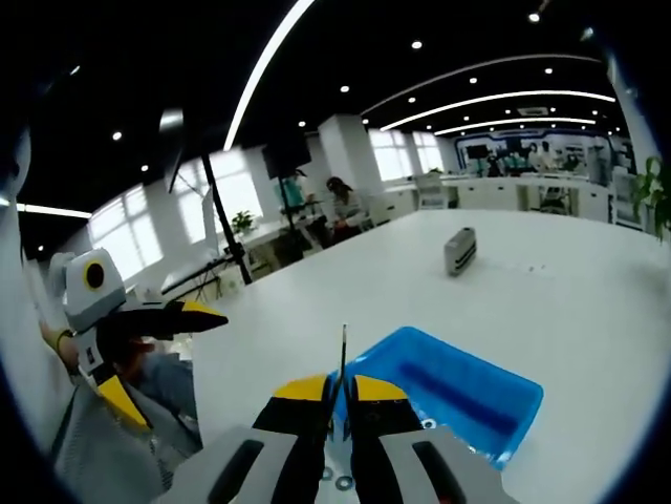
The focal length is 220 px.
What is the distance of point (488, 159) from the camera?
3.93 meters

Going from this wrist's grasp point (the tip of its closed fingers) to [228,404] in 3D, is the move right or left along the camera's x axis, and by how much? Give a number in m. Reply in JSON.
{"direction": "left", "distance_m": 0.152}

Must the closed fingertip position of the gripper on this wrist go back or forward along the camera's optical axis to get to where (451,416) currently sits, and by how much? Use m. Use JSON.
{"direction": "forward", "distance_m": 0.027}

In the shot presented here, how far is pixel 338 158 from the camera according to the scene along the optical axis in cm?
383.6

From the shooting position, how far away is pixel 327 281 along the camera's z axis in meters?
0.54

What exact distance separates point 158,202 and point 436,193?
15.195ft

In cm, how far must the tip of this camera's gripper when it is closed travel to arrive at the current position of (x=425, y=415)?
11.7

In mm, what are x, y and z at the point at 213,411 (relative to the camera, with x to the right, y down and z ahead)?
(-169, 192, 219)

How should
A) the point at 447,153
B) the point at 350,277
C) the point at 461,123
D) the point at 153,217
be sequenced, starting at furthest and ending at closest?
the point at 447,153, the point at 461,123, the point at 153,217, the point at 350,277

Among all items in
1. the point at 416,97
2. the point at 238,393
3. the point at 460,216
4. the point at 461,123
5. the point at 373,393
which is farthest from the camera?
the point at 461,123

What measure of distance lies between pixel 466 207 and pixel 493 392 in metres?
2.67

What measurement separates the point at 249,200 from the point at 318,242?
2422 millimetres

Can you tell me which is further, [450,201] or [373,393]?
[450,201]

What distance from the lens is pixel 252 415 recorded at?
21.1 centimetres

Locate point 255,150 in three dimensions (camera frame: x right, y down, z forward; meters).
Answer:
(-1.704, -2.427, 3.841)

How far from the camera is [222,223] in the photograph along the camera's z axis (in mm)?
781

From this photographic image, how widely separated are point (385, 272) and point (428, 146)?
6396 millimetres

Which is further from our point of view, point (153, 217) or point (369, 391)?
point (153, 217)

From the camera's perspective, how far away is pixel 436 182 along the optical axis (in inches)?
98.60

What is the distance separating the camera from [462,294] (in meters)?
0.33

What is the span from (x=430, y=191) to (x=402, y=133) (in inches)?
142.94

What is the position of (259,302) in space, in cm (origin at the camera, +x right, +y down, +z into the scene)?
(-19.8, 8.4, 52.7)

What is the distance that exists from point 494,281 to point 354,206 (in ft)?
6.62

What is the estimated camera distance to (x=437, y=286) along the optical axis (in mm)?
383

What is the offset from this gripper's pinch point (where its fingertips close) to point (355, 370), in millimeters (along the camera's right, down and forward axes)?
(13, 37, 76)

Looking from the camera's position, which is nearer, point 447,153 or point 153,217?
point 153,217

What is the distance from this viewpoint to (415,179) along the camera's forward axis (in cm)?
274.5
